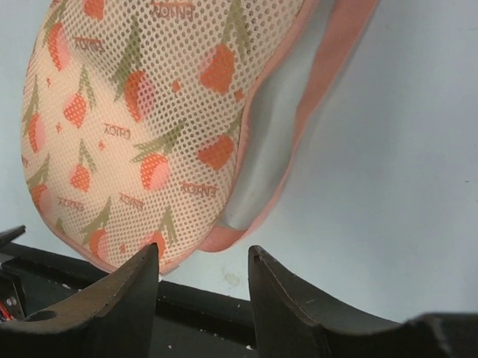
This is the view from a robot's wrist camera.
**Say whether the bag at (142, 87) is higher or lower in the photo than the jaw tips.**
Higher.

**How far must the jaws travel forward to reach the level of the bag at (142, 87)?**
9.3 centimeters.

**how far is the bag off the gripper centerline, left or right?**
Left: 3.4 centimeters.

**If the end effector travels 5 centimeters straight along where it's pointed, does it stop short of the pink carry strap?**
Yes.

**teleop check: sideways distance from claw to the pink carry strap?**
Right: 7.1 centimeters.

